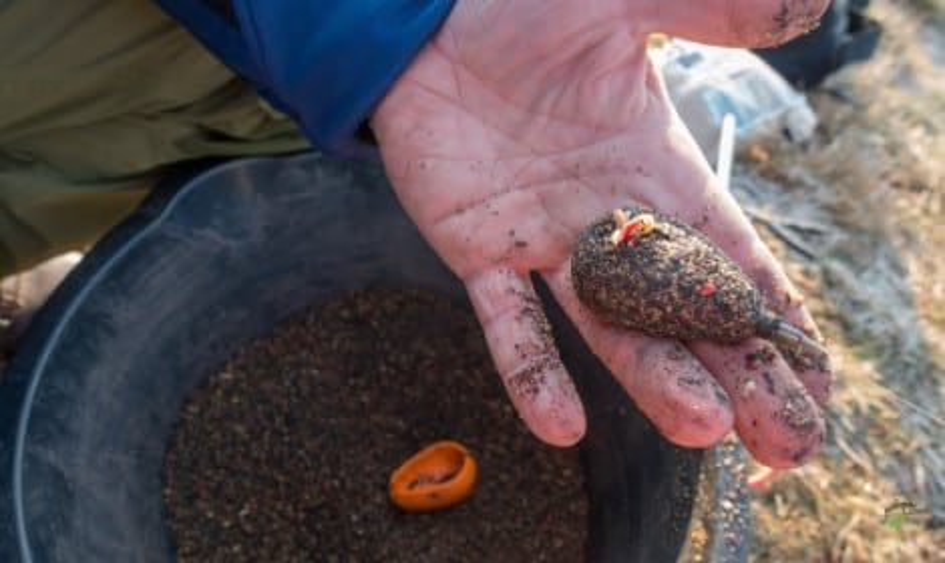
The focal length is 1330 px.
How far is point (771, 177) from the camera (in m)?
0.671
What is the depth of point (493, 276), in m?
0.455
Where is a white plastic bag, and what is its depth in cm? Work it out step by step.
Pixel: (730, 93)
Opposite edges: (654, 61), (815, 127)
Size in the image = √((815 − 654)² + (127 − 61)²) = 174 px
Real size ≈ 8.6 cm
Distance from the camera = focal length × real size / size in the image = 1330 × 8.6 / 174 = 65.7 cm
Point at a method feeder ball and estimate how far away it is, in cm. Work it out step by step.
Pixel: (674, 284)
Opposite edges: (578, 242), (827, 354)
Size in the image = √((827 − 578)² + (354 − 242)²) = 273 px
Real size ≈ 8.6 cm
Distance from the camera = focal length × real size / size in the image = 1330 × 8.6 / 273 = 41.9 cm
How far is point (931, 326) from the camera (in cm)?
61.1
